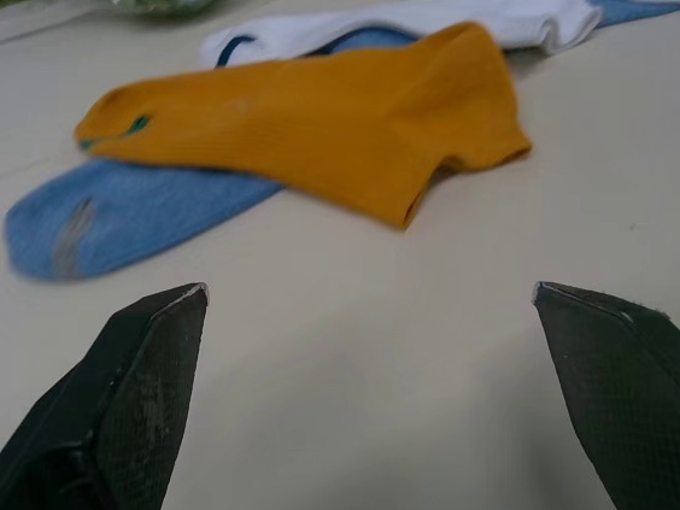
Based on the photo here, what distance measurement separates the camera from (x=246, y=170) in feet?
0.645

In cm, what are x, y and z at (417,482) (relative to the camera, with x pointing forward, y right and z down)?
(10.5, 1.7, 5.0)

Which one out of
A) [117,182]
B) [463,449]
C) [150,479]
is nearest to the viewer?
[150,479]

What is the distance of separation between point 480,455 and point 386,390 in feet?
0.090

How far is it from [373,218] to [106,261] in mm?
102

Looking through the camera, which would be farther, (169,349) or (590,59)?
(590,59)

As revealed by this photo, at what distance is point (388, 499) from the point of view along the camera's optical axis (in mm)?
104

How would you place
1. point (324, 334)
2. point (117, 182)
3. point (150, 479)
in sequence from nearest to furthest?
point (150, 479) < point (324, 334) < point (117, 182)

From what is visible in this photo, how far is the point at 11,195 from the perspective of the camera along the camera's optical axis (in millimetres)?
228

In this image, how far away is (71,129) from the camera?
0.867 feet

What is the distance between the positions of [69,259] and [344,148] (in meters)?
0.116

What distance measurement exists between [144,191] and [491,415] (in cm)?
16.3

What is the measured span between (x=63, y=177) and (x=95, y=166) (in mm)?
15

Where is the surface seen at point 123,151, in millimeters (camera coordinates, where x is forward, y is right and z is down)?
(218, -101, -48)

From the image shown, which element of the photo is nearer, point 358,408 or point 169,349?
point 169,349

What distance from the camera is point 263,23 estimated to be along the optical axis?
0.294 meters

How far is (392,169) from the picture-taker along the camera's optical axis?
18.1 cm

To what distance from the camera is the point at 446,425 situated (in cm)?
11.2

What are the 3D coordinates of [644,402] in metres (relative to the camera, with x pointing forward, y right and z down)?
(0.067, 0.043, 0.021)

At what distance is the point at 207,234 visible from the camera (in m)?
0.184

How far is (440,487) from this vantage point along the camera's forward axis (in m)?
0.103

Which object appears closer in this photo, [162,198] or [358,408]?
[358,408]

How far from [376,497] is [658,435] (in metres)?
0.060
